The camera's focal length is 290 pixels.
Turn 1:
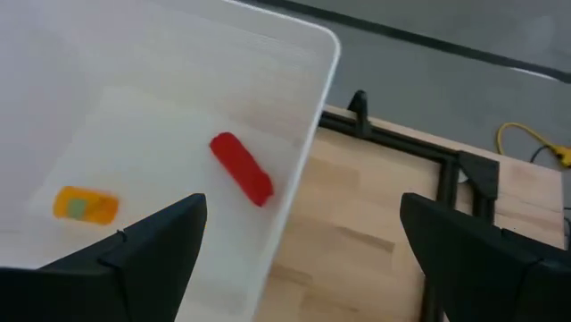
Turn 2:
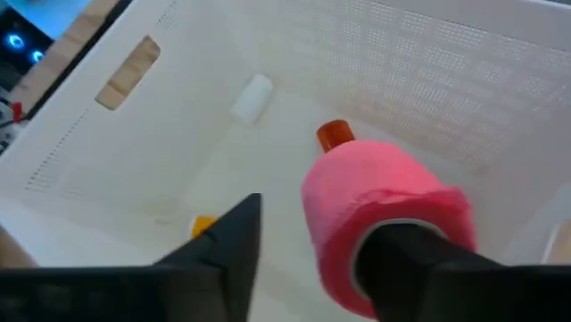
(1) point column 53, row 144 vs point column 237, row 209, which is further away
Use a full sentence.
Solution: Ranking point column 53, row 144 and point column 237, row 209 by depth, the farther comes out as point column 53, row 144.
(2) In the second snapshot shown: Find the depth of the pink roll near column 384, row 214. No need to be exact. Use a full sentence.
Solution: By my estimate, the pink roll near column 384, row 214 is 8 cm from the camera.
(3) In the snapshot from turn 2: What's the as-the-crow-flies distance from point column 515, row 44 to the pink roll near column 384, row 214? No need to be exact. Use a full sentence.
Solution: A straight line from point column 515, row 44 to the pink roll near column 384, row 214 would be 20 cm long.
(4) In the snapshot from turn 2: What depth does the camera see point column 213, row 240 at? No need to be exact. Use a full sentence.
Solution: The camera is separated from point column 213, row 240 by 7 cm.
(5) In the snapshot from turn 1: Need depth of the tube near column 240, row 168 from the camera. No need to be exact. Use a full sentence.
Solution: The z-distance from the camera to the tube near column 240, row 168 is 40 cm.
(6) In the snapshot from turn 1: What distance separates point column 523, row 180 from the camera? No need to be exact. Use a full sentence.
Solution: The estimated depth of point column 523, row 180 from the camera is 43 cm.
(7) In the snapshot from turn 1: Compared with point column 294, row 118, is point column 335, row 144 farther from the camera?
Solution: yes
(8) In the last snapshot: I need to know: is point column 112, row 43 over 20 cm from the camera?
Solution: yes
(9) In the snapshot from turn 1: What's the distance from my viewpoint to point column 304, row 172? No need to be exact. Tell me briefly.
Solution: Point column 304, row 172 is at a depth of 43 cm.
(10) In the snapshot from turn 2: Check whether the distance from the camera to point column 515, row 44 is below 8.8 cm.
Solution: no
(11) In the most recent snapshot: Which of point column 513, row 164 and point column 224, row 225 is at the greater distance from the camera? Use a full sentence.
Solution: In terms of distance to the camera, between point column 513, row 164 and point column 224, row 225 the larger belongs to point column 513, row 164.
